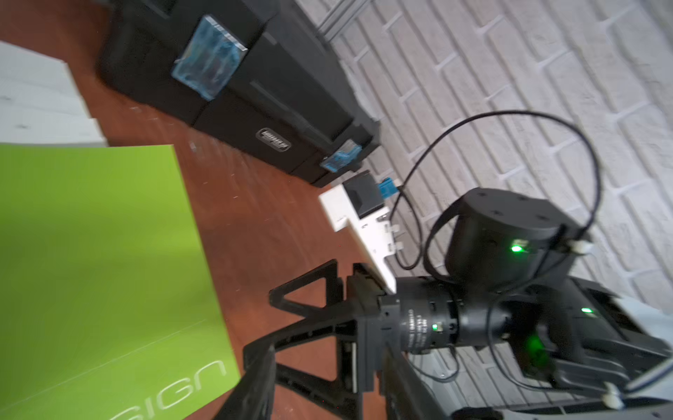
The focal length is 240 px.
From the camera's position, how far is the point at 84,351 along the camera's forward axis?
151mm

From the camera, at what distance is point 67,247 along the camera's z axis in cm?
16.4

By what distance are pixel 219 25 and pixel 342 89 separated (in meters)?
0.176

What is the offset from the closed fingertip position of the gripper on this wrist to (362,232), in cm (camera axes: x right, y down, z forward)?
(2.4, -3.8, 8.9)

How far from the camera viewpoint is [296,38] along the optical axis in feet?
0.899

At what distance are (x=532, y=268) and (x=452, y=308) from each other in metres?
0.060

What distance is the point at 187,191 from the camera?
27.9 centimetres

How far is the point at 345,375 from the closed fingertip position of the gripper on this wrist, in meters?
0.074

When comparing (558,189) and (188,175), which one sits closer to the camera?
(188,175)

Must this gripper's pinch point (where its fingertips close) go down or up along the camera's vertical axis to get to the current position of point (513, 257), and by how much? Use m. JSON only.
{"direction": "up", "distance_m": 0.024}

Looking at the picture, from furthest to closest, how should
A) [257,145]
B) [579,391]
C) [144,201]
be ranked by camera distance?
[257,145]
[144,201]
[579,391]

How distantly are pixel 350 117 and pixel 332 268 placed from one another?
0.830 ft

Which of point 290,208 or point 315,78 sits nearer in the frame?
point 315,78

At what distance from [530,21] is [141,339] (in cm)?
73.2

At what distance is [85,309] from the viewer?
0.159 m

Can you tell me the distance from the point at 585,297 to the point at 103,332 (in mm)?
355

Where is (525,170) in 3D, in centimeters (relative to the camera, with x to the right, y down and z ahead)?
(40.5, -9.0, 49.1)

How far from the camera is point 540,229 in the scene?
150 millimetres

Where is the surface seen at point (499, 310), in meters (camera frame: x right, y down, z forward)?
(0.132, 0.069, 0.185)

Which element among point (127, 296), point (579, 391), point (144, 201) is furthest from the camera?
point (144, 201)

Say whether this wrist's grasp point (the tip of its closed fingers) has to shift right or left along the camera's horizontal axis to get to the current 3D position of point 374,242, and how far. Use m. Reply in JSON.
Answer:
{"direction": "right", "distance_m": 0.034}

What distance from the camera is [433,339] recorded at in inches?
6.96

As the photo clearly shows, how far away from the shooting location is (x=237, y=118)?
0.320m

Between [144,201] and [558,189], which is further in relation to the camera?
[558,189]

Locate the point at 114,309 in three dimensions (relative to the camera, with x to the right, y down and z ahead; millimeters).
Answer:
(-156, 63, 169)

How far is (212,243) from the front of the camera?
0.276 metres

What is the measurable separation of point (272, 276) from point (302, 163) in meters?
0.207
